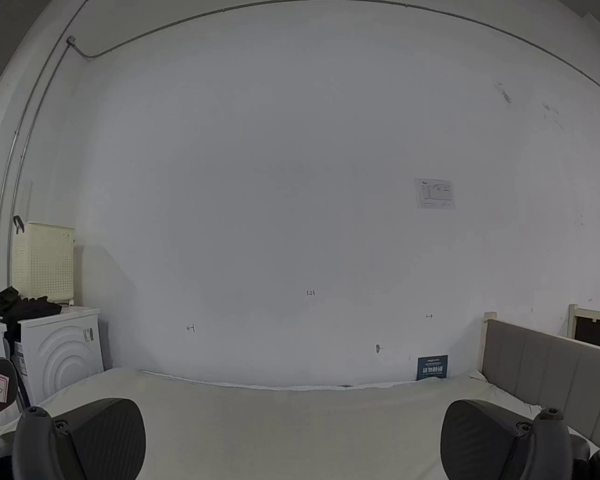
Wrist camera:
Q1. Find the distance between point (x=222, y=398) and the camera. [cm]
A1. Roughly 95.8cm

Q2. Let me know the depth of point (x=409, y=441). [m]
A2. Roughly 0.620m

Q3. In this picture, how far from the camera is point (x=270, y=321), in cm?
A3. Roughly 126.5cm

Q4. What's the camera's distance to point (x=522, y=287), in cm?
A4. Roughly 119.6cm

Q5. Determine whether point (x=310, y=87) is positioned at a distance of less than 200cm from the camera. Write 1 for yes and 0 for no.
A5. 1

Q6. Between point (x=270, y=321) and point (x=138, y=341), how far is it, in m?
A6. Roughly 0.831m

